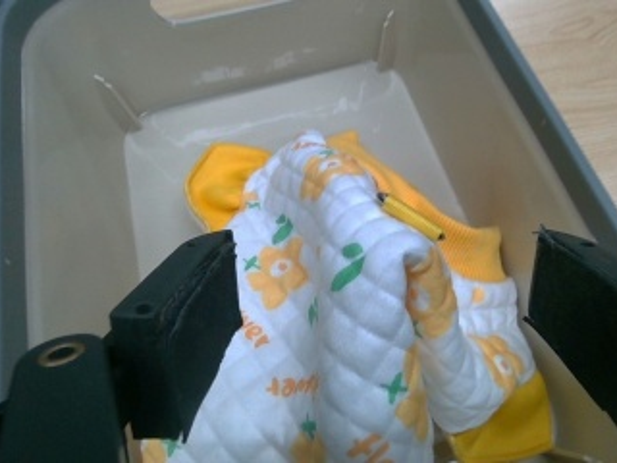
Tell me how far into the scene the quilted white cloth located at (348,319) sits, measured from the camera. Use m. A rough figure will do. Answer: 0.11 metres
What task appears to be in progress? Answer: Picking up an item from a bin.
Depth of point (482,367) from the viewer? Use m. A rough figure will do. Answer: 0.14 metres
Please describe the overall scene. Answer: A white quilted garment with orange flowers, green leaves and yellow-orange trim lies crumpled in a beige plastic bin with a grey rim. A small yellow object with a dark tip rests on the fabric. Black gripper fingers appear at the left and right edges, and a light wood-toned surface is visible outside the bin.
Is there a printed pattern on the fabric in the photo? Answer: Yes, the fabric bears a printed pattern.
